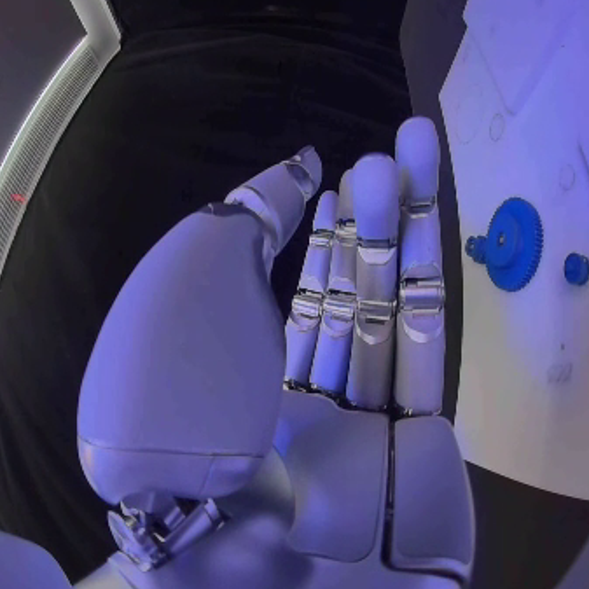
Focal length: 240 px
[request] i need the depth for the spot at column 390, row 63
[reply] 74.4 cm
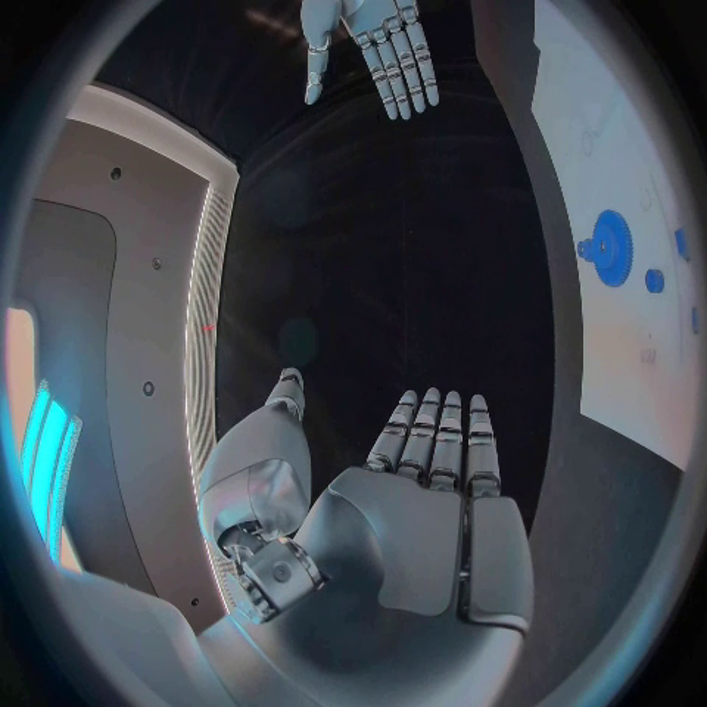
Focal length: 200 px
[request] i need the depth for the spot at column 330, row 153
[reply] 73.2 cm
